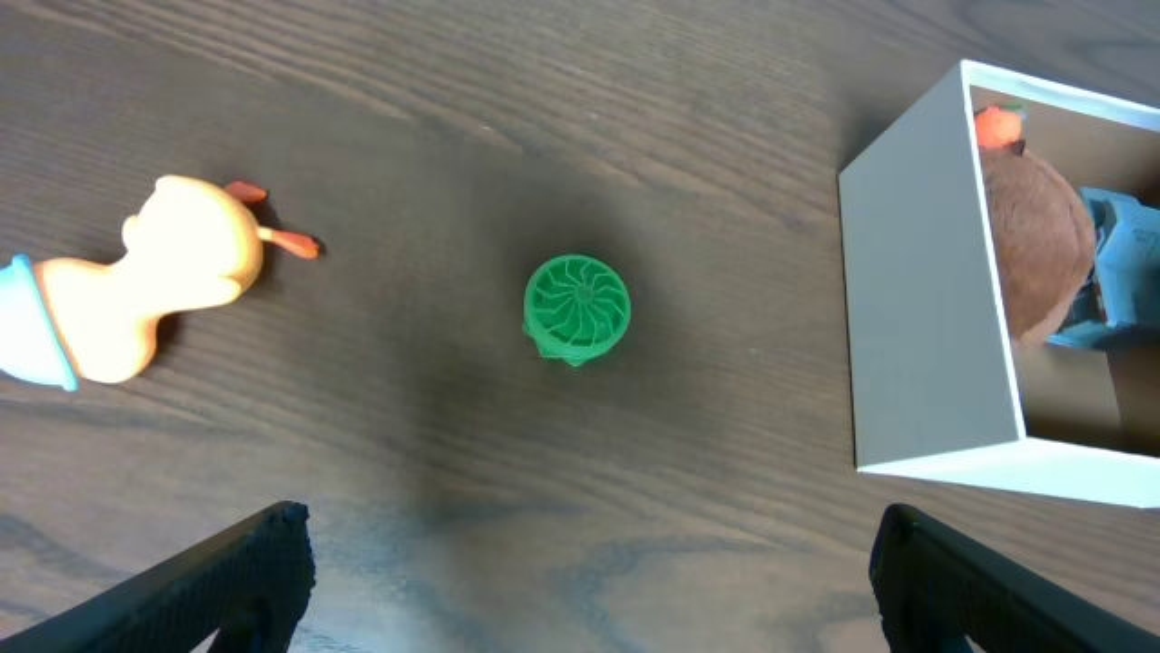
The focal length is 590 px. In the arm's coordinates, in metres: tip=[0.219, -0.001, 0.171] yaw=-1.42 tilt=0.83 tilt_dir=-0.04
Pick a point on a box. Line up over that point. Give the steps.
Box: pixel (988, 416)
Where the gripper would land: (493, 541)
Offset right in the picture ≈ 0.184 m
Offset up in the picture ≈ 0.048 m
Picture right, in the arm's axes = (cos(yaw), sin(yaw)) = (cos(-1.42), sin(-1.42)) = (0.150, -0.989)
Picture up, in the arm's axes = (-sin(yaw), cos(yaw)) = (0.989, 0.150)
Move = offset right × picture right + offset up × picture up = 0.184 × (0.150, -0.989) + 0.048 × (0.989, 0.150) = (0.075, -0.175) m
New position = tip + move = (0.219, -0.001) + (0.075, -0.175) = (0.294, -0.176) m
Length of the move = √(0.075² + (-0.175)²) = 0.190 m
Already lined up (within 0.02 m)? 0.190 ≥ 0.02, so no
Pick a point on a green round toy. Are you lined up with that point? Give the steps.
Green round toy: pixel (577, 309)
Where the gripper would land: (493, 541)
Offset right in the picture ≈ 0.030 m
Offset up in the picture ≈ 0.104 m
Picture right, in the arm's axes = (cos(yaw), sin(yaw)) = (cos(-1.42), sin(-1.42)) = (0.150, -0.989)
Picture up, in the arm's axes = (-sin(yaw), cos(yaw)) = (0.989, 0.150)
Move = offset right × picture right + offset up × picture up = 0.030 × (0.150, -0.989) + 0.104 × (0.989, 0.150) = (0.107, -0.014) m
New position = tip + move = (0.219, -0.001) + (0.107, -0.014) = (0.326, -0.015) m
Length of the move = √(0.107² + (-0.014)²) = 0.108 m
Lined up (within 0.02 m)? 0.108 ≥ 0.02, so no
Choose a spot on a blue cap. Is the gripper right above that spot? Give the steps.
Blue cap: pixel (33, 360)
Where the gripper would land: (493, 541)
Offset right in the picture ≈ -0.178 m
Offset up in the picture ≈ 0.060 m
Picture right, in the arm's axes = (cos(yaw), sin(yaw)) = (cos(-1.42), sin(-1.42)) = (0.150, -0.989)
Picture up, in the arm's axes = (-sin(yaw), cos(yaw)) = (0.989, 0.150)
Move = offset right × picture right + offset up × picture up = -0.178 × (0.150, -0.989) + 0.060 × (0.989, 0.150) = (0.033, 0.185) m
New position = tip + move = (0.219, -0.001) + (0.033, 0.185) = (0.252, 0.184) m
Length of the move = √(0.033² + 0.185²) = 0.188 m
Lined up (within 0.02 m)? 0.188 ≥ 0.02, so no
